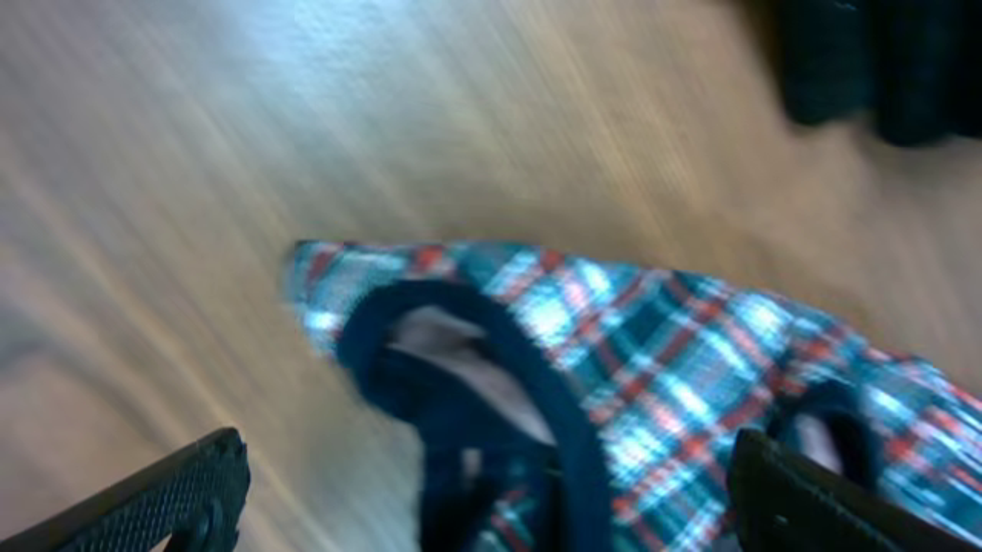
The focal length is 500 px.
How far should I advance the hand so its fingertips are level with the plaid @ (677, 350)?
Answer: Only counting the approach direction, the plaid @ (677, 350) is forward of the fingertip plane by 105 mm.
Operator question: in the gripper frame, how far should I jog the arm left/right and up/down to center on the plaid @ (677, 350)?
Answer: To line the gripper up with the plaid @ (677, 350) in its own frame, it should move 79 mm right and 48 mm down.
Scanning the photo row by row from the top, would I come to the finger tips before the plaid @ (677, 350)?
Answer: No.
